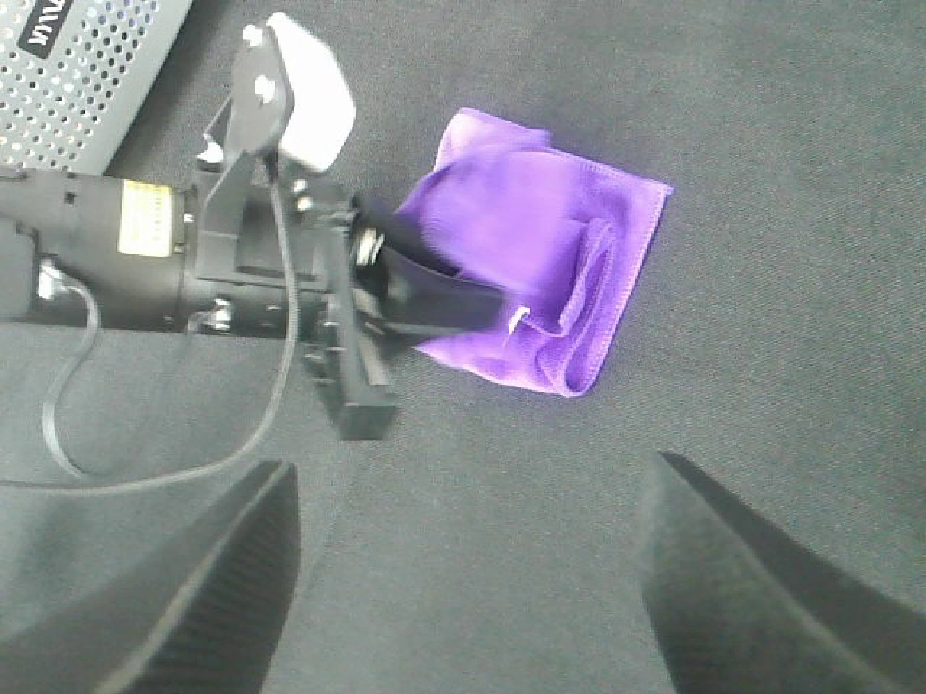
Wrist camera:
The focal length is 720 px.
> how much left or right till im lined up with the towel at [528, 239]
1.7 in to the right
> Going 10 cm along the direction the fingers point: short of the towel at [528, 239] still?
Yes
